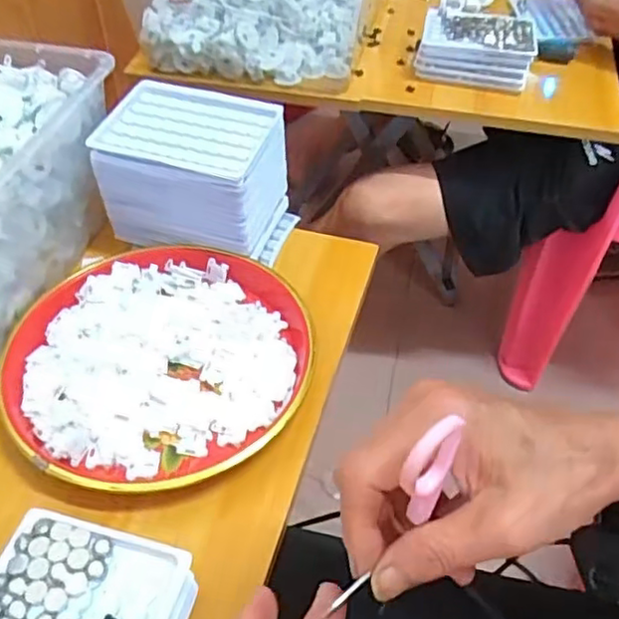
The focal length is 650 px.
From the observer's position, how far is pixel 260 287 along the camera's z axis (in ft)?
1.79

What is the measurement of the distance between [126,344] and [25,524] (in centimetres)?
16.7

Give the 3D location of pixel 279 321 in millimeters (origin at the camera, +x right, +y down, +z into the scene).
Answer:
(-24, 10, 518)

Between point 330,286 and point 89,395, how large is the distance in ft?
1.09

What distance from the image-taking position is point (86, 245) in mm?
584

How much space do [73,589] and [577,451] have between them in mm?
254

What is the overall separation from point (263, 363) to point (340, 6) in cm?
54.2

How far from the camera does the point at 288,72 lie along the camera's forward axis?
0.78 meters

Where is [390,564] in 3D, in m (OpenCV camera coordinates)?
(0.031, 0.096, 0.247)

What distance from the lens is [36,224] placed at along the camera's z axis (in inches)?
19.21

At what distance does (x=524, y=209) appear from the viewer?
0.83 metres

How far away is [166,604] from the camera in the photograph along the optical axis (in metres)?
0.33

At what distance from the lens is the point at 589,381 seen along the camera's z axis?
1.09 metres

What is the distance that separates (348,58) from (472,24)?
15.0 cm

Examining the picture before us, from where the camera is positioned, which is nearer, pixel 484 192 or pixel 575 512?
pixel 575 512

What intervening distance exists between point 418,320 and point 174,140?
2.538 ft

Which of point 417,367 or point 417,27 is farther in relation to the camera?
point 417,367

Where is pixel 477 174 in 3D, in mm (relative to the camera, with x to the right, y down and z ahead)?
(207, -167, 809)

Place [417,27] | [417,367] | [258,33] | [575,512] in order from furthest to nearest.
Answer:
[417,367] > [417,27] > [258,33] > [575,512]

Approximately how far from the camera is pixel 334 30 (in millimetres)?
805

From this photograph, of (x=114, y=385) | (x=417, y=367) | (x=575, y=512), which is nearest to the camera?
(x=575, y=512)

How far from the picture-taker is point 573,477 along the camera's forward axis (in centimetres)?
24.0

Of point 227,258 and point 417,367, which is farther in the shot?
point 417,367
